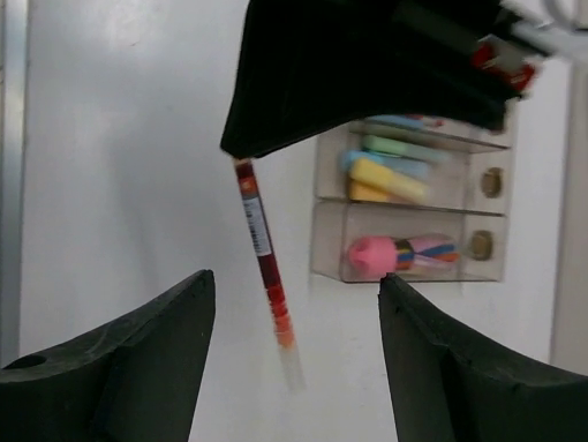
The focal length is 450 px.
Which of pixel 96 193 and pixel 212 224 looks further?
pixel 212 224

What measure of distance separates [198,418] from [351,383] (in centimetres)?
17.4

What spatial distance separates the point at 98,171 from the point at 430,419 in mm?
367

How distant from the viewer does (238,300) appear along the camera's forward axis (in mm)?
445

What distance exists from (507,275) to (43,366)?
25.48 inches

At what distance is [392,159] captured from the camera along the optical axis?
0.499 meters

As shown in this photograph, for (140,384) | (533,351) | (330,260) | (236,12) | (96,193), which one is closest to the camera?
(140,384)

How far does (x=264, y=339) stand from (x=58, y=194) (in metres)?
0.232

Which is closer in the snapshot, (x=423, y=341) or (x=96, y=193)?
(x=423, y=341)

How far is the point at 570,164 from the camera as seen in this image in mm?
665

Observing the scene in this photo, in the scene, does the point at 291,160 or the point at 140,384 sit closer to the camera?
the point at 140,384

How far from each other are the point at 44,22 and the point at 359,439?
20.38 inches

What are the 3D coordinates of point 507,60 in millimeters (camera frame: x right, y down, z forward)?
(66, -50, 136)

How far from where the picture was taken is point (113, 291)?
0.395 meters

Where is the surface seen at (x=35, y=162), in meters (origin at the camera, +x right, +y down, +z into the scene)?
(-0.204, -0.046, 0.364)

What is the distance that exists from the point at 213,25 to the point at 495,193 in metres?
0.369

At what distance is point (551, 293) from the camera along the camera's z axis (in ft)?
2.198

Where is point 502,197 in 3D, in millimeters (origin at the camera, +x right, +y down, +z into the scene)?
(250, -28, 531)

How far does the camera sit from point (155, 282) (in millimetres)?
410

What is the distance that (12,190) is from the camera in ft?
1.186

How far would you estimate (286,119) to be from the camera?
0.193 meters

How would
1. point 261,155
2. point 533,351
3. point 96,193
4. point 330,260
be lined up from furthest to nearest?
point 533,351
point 330,260
point 96,193
point 261,155

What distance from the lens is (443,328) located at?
3.67 inches
